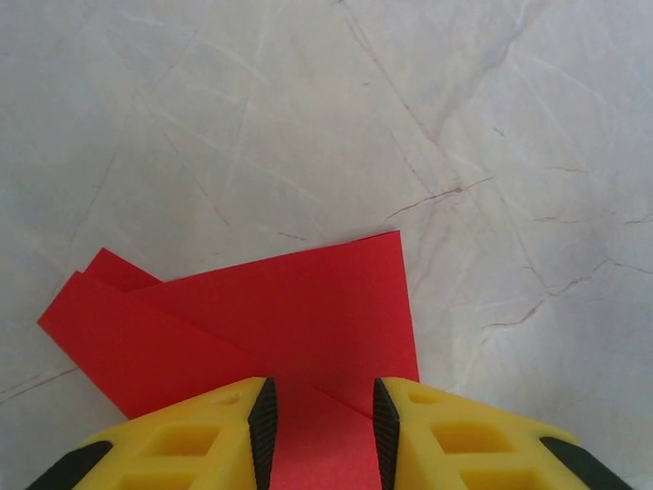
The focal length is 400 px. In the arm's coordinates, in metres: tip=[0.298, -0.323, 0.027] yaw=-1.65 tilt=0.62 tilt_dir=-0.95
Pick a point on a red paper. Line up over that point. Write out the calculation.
Red paper: at (297, 317)
Going straight down, the gripper lands at: (312, 388)
Gap right in the picture ≈ -0.003 m
Gap up in the picture ≈ 0.018 m
Picture right, in the arm's axes = (cos(yaw), sin(yaw)) = (cos(-1.65), sin(-1.65)) = (-0.079, -0.997)
Picture up, in the arm's axes = (-sin(yaw), cos(yaw)) = (0.997, -0.079)
Move = gap right × picture right + gap up × picture up = -0.003 × (-0.079, -0.997) + 0.018 × (0.997, -0.079) = (0.018, 0.002) m
New position = tip + move = (0.298, -0.323) + (0.018, 0.002) = (0.316, -0.321) m
Length of the move = √(0.018² + 0.002²) = 0.018 m
Lined up before the move (within 0.02 m)? 0.018 < 0.02, so yes
